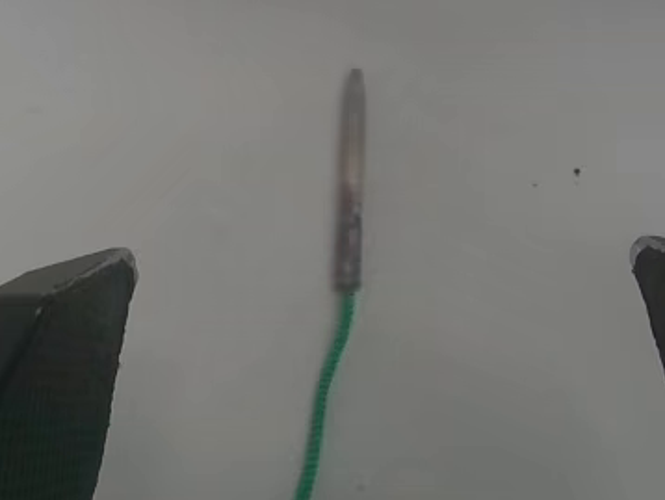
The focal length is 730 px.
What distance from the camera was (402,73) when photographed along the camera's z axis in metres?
0.170

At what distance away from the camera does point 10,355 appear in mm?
66

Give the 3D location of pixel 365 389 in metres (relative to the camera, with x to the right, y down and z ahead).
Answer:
(0.006, 0.026, 0.143)

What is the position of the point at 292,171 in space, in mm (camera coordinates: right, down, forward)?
(-9, -17, 160)

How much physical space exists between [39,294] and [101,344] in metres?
0.017

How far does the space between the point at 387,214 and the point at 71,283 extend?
8.7 centimetres

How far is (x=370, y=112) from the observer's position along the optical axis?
0.166 metres

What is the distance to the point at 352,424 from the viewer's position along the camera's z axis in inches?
5.53

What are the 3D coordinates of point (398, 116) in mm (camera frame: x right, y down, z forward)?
(15, -31, 166)

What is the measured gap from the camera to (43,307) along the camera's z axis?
0.238 ft

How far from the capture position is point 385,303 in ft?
0.489

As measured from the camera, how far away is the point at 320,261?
0.152m

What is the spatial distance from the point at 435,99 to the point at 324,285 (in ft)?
0.170

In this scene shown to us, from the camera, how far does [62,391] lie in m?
0.076

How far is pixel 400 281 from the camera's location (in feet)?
0.495
